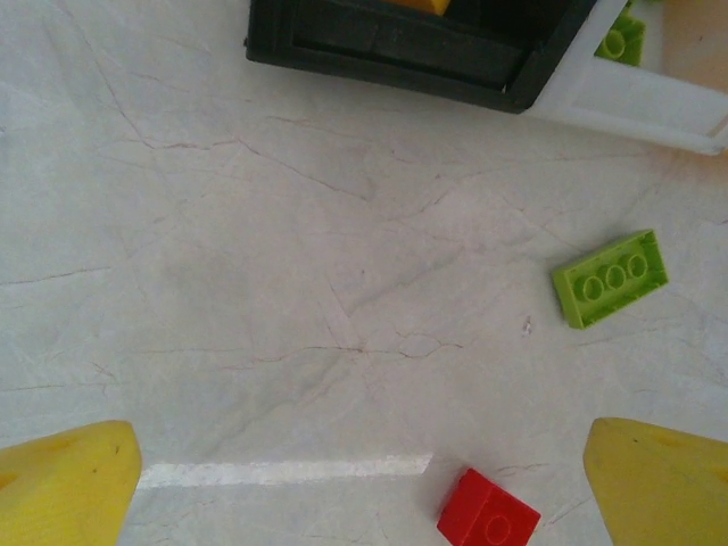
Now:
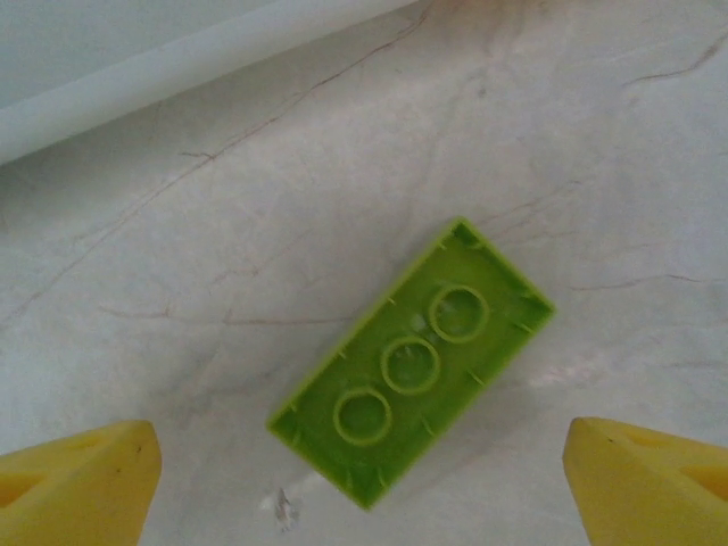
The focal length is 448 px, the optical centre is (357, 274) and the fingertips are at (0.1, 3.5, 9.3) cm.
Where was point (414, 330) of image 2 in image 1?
[620, 264]
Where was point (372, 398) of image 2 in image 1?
[599, 283]
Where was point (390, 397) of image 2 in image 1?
[602, 287]
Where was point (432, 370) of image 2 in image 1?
[622, 283]
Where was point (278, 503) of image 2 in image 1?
[525, 321]
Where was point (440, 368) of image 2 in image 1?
[625, 284]
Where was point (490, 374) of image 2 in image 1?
[640, 295]
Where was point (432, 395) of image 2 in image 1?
[619, 293]
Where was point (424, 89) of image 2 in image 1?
[639, 178]
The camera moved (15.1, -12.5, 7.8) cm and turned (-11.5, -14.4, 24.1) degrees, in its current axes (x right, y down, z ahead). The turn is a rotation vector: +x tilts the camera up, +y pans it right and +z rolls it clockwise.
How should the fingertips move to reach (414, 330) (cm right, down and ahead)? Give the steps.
Match in image 1: (620, 264)
Lens distortion: small
With the camera's turn undone = (620, 264) rotated by (11.5, 14.4, -24.1) degrees = (762, -4)
Shift in x = 762 - 414 = 348 px
Pixels from centre = 762 - 357 = 405 px
Depth = (focal length × move right - pixels from centre × move ahead) / shift = (448 × 15.1 - 405 × 7.8) / 348 = (6764.8 - 3159) / 348 = 3605.8 / 348 = 10.4 cm
Right of the camera = (x - centre x) × depth / focal length = (414 - 357) × 10.4 / 448 = 1.3 cm
Down from the camera = (y - centre y) × depth / focal length = (330 - 274) × 10.4 / 448 = 1.3 cm
From the fingertips = (right, down, depth) - fingertips = (1.3, 1.3, 10.4) - (0.1, 3.5, 9.3) = (1.2, -2.2, 1.1) cm
Between the fingers? no
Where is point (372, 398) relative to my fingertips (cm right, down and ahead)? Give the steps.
Match in image 1: (599, 283)
Lens distortion: small
With the camera's turn undone = (599, 283) rotated by (11.5, 14.4, -24.1) degrees = (740, 34)
Shift in x = 740 - 372 = 368 px
Pixels from centre = 740 - 357 = 383 px
Depth = (focal length × move right - pixels from centre × move ahead) / shift = (448 × 15.1 - 383 × 7.8) / 368 = (6764.8 - 2987.4) / 368 = 3777.4 / 368 = 10.3 cm
Right of the camera = (x - centre x) × depth / focal length = (372 - 357) × 10.3 / 448 = 0.3 cm
Down from the camera = (y - centre y) × depth / focal length = (398 - 274) × 10.3 / 448 = 2.9 cm
From the fingertips = (right, down, depth) - fingertips = (0.3, 2.9, 10.3) - (0.1, 3.5, 9.3) = (0.2, -0.6, 1.0) cm
Between the fingers? maybe
